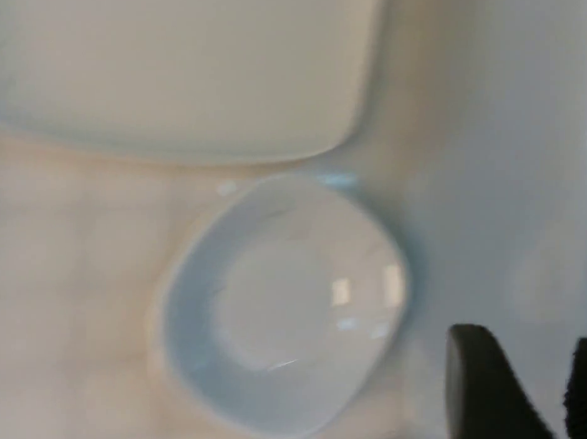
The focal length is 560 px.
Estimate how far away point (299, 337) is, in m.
0.326
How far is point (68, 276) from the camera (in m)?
0.303
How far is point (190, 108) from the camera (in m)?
0.325
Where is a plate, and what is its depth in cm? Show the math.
Pixel: (285, 293)
Edge pixels: (209, 409), (351, 201)
Size in the image = √((351 − 209)² + (409 − 201)²) = 252 px
Physical size ≈ 13.6 cm
Depth = focal length × physical size / size in the image = 560 × 13.6 / 252 = 30.2 cm
